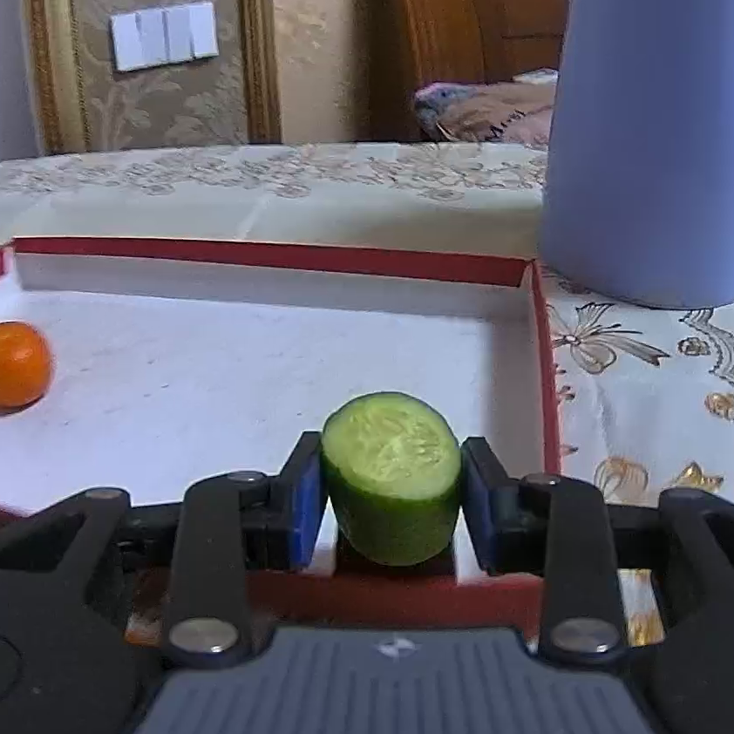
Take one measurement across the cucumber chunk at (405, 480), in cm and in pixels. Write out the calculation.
Physical size ≈ 2.6 cm
Edges: (326, 480), (458, 480)
Size in pixels = 458 − 326 = 132 px
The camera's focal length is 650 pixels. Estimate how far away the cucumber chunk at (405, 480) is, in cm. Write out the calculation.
Depth = focal length × physical size / size in pixels = 650 × 2.6 / 132 = 12.8 cm
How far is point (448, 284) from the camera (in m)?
0.325
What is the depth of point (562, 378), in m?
0.286
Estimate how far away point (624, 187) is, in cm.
33.6
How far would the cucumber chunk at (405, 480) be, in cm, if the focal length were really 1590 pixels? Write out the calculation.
Depth = focal length × physical size / size in pixels = 1590 × 2.6 / 132 = 31.3 cm
